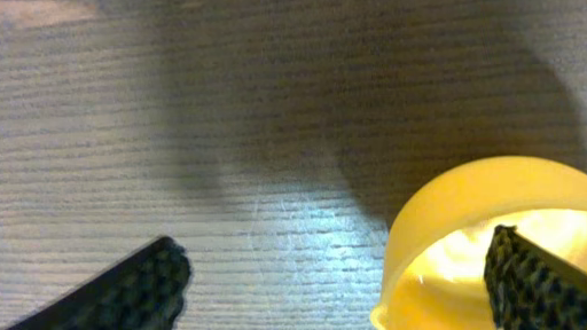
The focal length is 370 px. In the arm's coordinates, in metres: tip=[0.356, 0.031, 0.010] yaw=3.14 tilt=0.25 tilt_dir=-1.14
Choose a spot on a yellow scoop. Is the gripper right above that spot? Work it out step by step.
Yellow scoop: pixel (529, 193)
Spot straight below the gripper: (340, 219)
Offset right in the image: about 0.039 m
Offset up in the image: about 0.027 m
Image right, in the arm's axes = (cos(yaw), sin(yaw)) = (cos(3.14), sin(3.14)) = (-1.000, 0.002)
Image up, in the arm's axes = (-sin(yaw), cos(yaw)) = (-0.002, -1.000)
Move = offset right * image right + offset up * image up = 0.039 * (-1.000, 0.002) + 0.027 * (-0.002, -1.000) = (-0.039, -0.027) m
Goal = tip + move = (0.356, 0.031) + (-0.039, -0.027) = (0.317, 0.004) m
Distance to move = sqrt((-0.039)^2 + (-0.027)^2) = 0.047 m
Lined up (within 0.02 m)? 0.047 >= 0.02, so no
